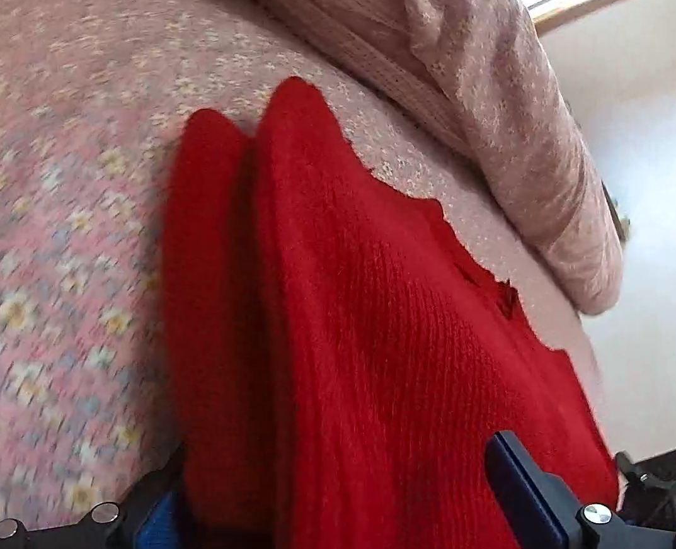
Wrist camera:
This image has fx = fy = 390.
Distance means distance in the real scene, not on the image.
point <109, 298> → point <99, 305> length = 0.4 centimetres
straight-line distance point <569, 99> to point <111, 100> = 295.7 centimetres
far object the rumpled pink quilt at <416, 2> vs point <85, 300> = the rumpled pink quilt at <416, 2>
